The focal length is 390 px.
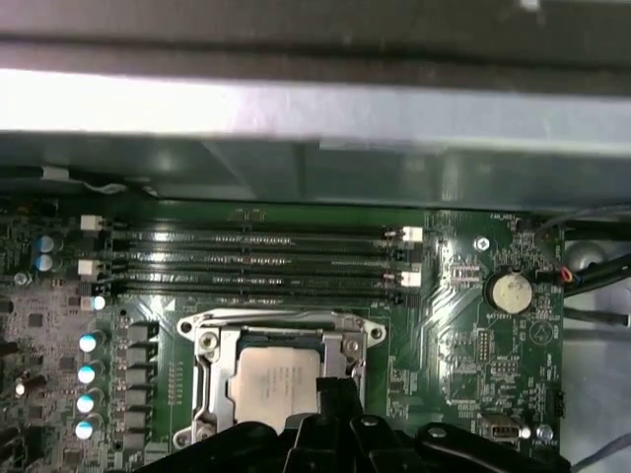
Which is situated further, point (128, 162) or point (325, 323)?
point (325, 323)

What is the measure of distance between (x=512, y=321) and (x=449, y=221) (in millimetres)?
60

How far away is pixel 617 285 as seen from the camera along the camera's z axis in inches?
8.52

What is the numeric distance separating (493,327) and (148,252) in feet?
0.579

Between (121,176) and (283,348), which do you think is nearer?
(121,176)

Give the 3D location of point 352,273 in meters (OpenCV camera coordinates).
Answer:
(0.019, 0.016, 0.193)

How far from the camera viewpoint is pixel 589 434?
0.211 m

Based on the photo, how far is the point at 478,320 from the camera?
0.646ft

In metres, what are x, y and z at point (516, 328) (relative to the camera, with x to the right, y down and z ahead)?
(0.103, 0.045, 0.197)

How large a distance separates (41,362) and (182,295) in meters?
0.077

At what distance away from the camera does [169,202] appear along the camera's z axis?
0.193 meters

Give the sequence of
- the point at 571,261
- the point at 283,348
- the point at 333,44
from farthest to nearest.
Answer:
the point at 571,261 > the point at 283,348 > the point at 333,44

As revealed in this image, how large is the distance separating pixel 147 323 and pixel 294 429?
4.38 inches

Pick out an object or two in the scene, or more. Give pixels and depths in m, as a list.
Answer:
- cpu (277, 378): 0.186 m
- round coin battery (510, 292): 0.192 m

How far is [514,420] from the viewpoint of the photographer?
18.9 cm

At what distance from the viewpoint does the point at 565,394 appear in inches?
8.28

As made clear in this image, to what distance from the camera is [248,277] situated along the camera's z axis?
0.193 m

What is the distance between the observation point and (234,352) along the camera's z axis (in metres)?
0.187
